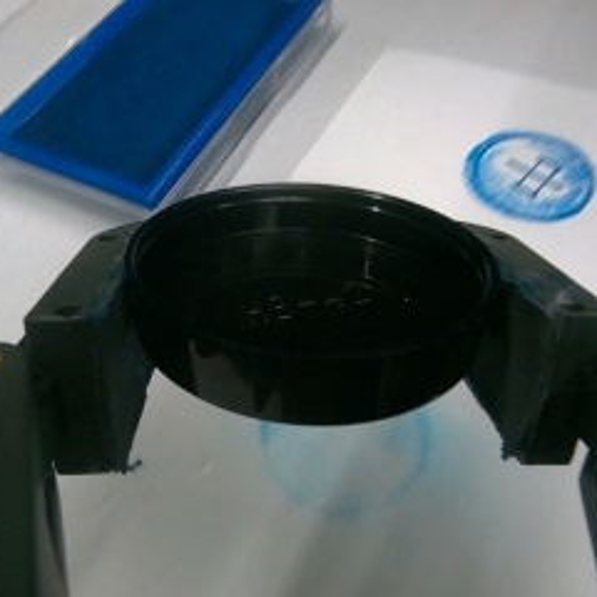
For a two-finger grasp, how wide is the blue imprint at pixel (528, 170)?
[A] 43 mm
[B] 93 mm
A

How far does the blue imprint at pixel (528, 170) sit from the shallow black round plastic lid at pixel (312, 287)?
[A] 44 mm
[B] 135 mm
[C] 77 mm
B

